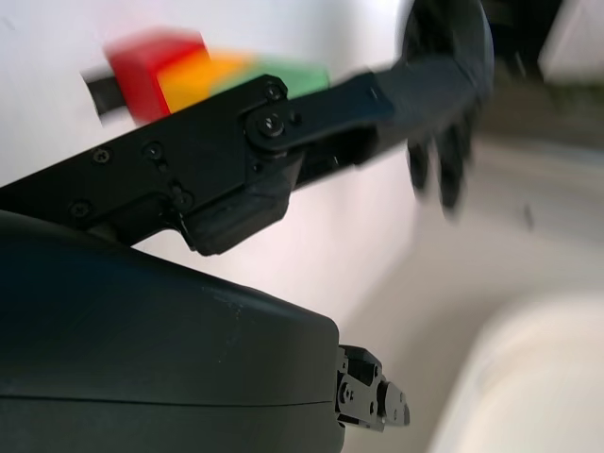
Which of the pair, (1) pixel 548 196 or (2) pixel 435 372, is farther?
(1) pixel 548 196

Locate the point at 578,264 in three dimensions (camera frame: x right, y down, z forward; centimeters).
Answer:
(97.9, 13.5, 134.0)

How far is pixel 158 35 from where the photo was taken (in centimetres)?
25.9

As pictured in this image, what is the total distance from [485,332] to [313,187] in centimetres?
91.4

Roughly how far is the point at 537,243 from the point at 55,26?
5.312ft

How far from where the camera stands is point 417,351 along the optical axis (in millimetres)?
1103

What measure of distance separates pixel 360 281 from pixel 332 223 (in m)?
0.25

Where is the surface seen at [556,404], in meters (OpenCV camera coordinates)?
(0.638, 0.458, 0.951)

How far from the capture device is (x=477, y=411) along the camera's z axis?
0.95 metres

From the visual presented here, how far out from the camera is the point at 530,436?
890mm

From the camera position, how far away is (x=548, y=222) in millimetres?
1546

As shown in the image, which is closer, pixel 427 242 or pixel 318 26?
pixel 318 26

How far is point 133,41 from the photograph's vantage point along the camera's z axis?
24.9cm

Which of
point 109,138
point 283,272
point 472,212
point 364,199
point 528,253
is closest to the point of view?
point 109,138

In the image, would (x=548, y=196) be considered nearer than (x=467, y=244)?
No

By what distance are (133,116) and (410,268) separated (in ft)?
3.96

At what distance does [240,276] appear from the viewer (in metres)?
0.45

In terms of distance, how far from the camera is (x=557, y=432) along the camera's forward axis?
35.16 inches

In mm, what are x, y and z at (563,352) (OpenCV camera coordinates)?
(716, 352, 1036)

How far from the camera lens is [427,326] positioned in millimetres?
1165

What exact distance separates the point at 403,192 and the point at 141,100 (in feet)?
2.10

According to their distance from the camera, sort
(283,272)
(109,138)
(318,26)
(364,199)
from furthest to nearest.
(364,199) → (283,272) → (318,26) → (109,138)

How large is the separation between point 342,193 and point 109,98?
0.38 m
